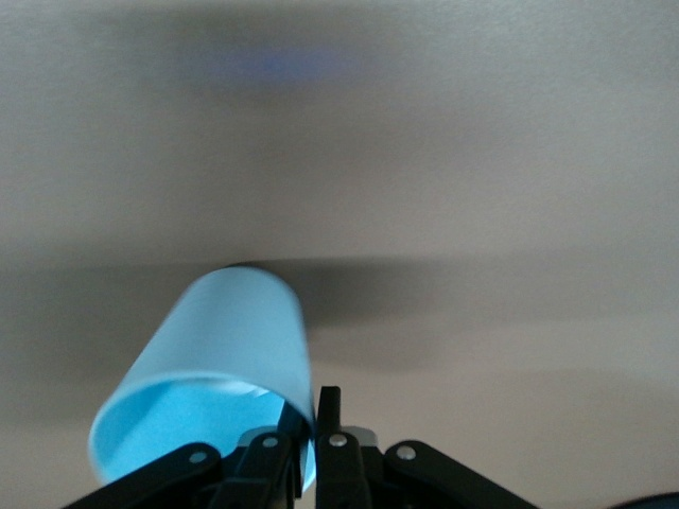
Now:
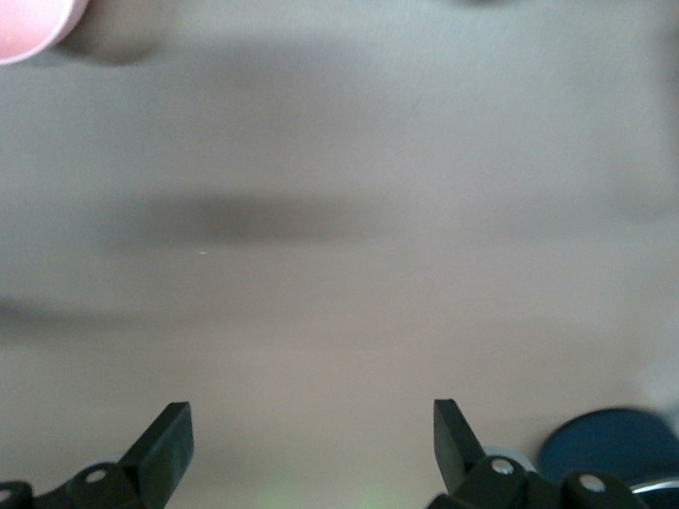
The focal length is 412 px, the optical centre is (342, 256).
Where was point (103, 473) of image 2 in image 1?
on the gripper
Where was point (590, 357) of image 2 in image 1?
[636, 428]
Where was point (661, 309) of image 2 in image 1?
out of view
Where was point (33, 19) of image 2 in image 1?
out of view
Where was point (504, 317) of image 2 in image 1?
[489, 371]
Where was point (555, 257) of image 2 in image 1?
[578, 271]
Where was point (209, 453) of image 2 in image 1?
out of view
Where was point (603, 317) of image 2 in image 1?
[662, 369]
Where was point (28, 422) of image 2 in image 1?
out of view
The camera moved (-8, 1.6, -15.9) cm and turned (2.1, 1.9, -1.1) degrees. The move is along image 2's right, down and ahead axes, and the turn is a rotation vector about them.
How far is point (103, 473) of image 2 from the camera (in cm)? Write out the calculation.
In image 1: it moves with the camera, so can't triangulate
Depth by eye: about 10.3 cm
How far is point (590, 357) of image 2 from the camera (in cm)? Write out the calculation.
In image 1: (636, 428)
Lens distortion: small
Without the rotation = (636, 428) rotated by (-2.1, -1.9, 1.1) degrees = (617, 447)
Disparity in y = 447 - 357 = 90 px
Pixels from centre = 447 - 256 = 191 px
Depth = (focal length * move down - pixels from centre * move ahead) / disparity = (412 * 1.6 - 191 * (-15.9)) / 90 = (659.2 - (-3036.9)) / 90 = 3696.1 / 90 = 41.1 cm
